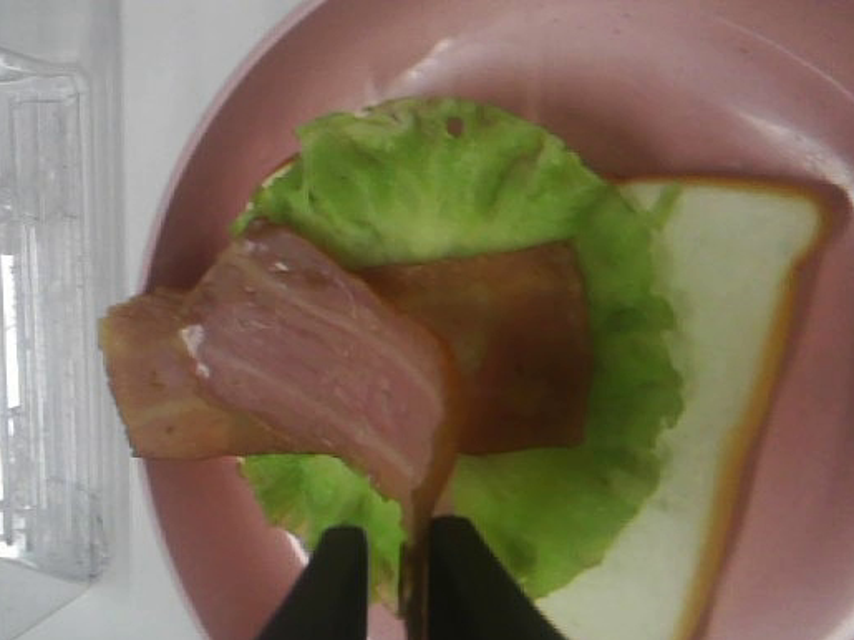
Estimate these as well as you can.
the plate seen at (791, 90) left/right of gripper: right
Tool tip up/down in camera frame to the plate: up
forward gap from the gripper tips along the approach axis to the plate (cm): 6.5
